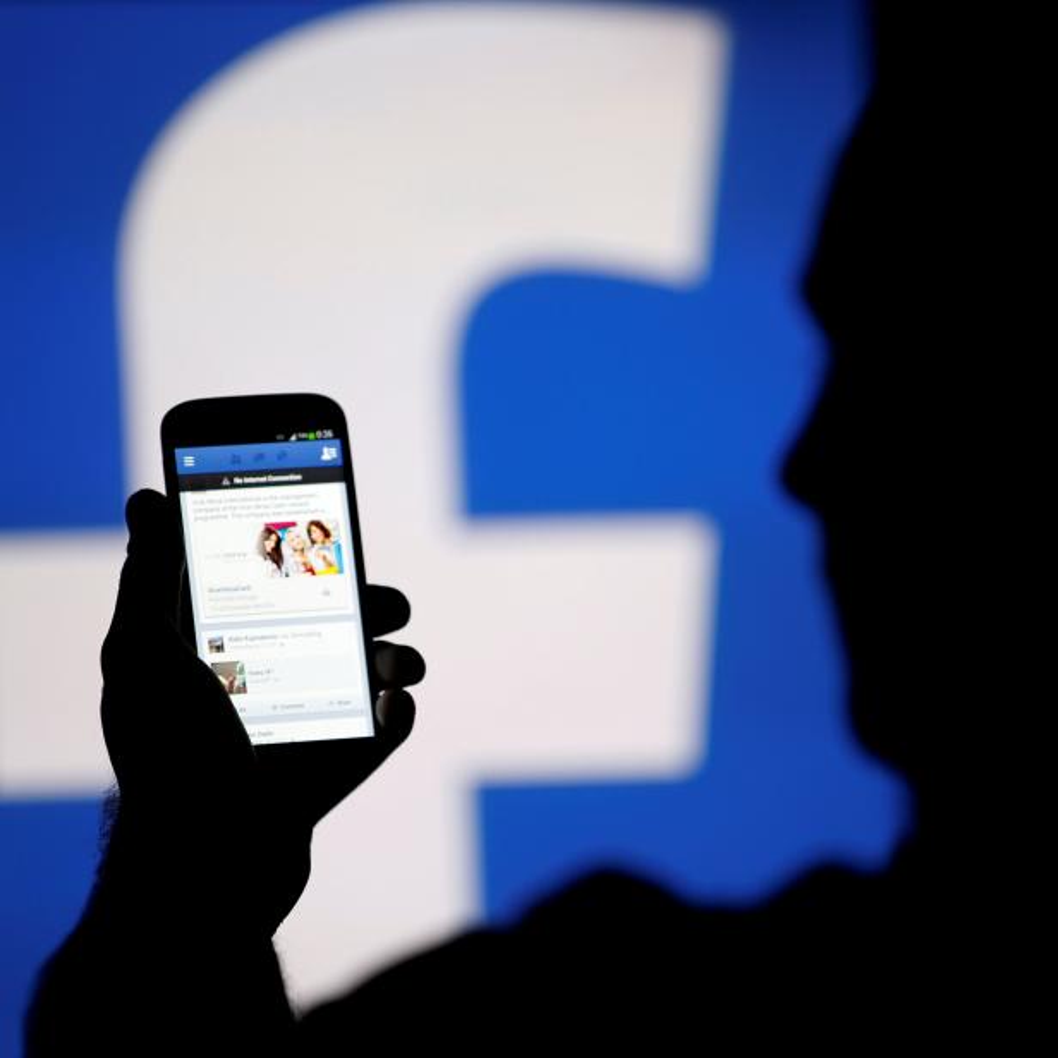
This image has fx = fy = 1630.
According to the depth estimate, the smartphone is 590mm from the camera.
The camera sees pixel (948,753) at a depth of 724mm.
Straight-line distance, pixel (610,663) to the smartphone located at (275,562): 180mm.
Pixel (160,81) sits 682mm from the camera.
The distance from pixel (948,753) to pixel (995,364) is 173mm.
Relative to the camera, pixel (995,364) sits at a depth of 691mm.
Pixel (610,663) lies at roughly 708mm from the camera.
